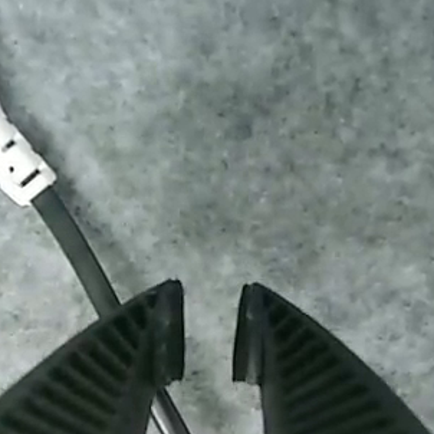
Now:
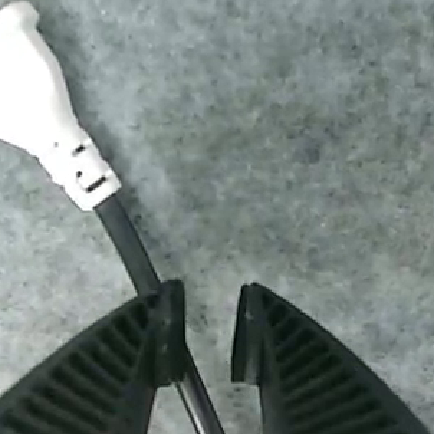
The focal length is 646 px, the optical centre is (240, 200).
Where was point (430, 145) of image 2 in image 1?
[362, 111]
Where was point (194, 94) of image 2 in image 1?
[121, 80]
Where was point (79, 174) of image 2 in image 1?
[11, 169]
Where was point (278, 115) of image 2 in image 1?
[206, 94]
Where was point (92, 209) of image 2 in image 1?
[29, 203]
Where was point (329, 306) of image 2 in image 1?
[278, 283]
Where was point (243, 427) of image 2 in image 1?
[205, 410]
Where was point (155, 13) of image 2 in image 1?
[74, 2]
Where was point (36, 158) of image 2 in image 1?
out of view
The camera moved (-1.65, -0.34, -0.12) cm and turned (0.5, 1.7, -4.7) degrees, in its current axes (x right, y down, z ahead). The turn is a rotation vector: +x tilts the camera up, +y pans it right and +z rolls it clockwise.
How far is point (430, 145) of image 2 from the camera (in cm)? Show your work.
In image 1: (362, 111)
Lens distortion: small
Corrected for the turn = (362, 111) rotated by (-0.5, -1.7, 4.7) degrees = (349, 127)
Disparity in x = 349 - 430 = -81 px
Pixels from centre = 349 - 240 = 109 px
Depth = (focal length * move right - pixels from centre * move ahead) / disparity = (646 * (-1.65) - 109 * (-0.12)) / (-81) = (-1065.9 - (-13.08)) / (-81) = -1052.82 / (-81) = 13.0 cm
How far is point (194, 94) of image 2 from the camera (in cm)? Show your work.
In image 1: (121, 80)
Lens distortion: small
Corrected for the turn = (121, 80) rotated by (-0.5, -1.7, 4.7) degrees = (111, 75)
Disparity in x = 111 - 194 = -83 px
Pixels from centre = 111 - 240 = -129 px
Depth = (focal length * move right - pixels from centre * move ahead) / disparity = (646 * (-1.65) - (-129) * (-0.12)) / (-83) = (-1065.9 - 15.48) / (-83) = -1081.38 / (-83) = 13.0 cm
